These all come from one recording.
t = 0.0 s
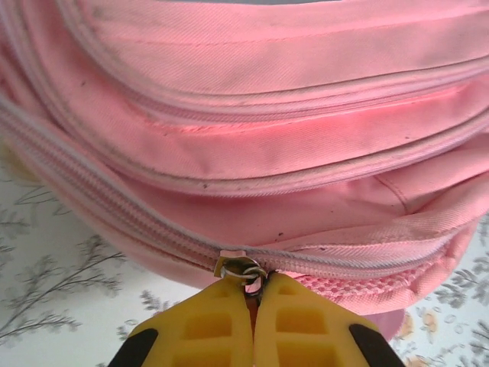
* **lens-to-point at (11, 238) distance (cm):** 14.1
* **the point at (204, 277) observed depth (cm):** 10.0
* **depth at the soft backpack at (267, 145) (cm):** 13.1
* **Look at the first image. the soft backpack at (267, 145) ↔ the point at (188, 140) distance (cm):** 3.4
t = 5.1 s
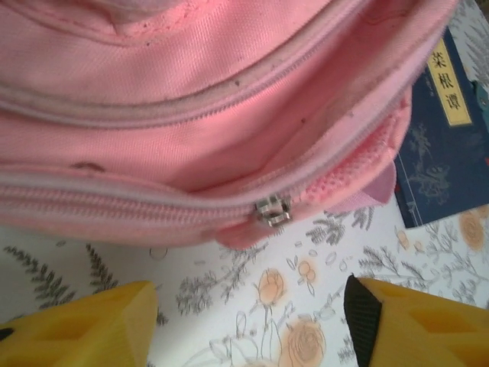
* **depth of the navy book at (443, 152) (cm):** 26.4
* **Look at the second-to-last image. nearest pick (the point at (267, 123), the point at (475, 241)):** point at (267, 123)
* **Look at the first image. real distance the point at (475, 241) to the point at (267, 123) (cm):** 23.3
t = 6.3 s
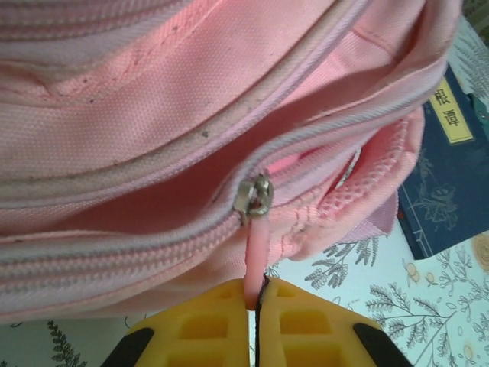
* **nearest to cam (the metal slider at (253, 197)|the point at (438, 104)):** metal slider at (253, 197)
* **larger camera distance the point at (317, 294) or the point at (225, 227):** point at (317, 294)
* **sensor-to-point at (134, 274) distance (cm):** 7.4
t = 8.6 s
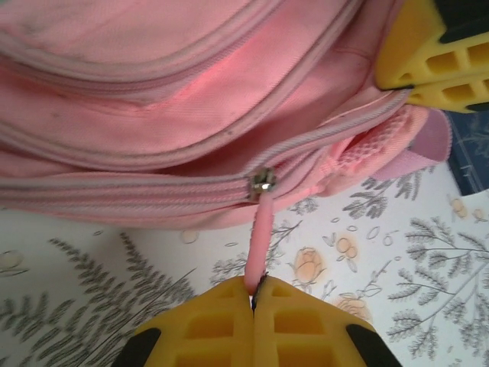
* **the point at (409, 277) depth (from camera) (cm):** 17.8
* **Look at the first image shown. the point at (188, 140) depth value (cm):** 12.6
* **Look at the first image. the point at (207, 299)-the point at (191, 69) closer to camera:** point at (207, 299)
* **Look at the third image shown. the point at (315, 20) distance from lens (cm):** 8.4
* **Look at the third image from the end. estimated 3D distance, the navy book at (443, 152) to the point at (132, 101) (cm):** 27.5
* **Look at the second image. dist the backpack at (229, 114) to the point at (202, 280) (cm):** 8.7
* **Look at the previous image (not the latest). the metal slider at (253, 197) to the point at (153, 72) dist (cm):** 4.1
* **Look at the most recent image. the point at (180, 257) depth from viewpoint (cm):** 14.1
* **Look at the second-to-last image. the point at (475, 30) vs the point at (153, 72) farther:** point at (475, 30)
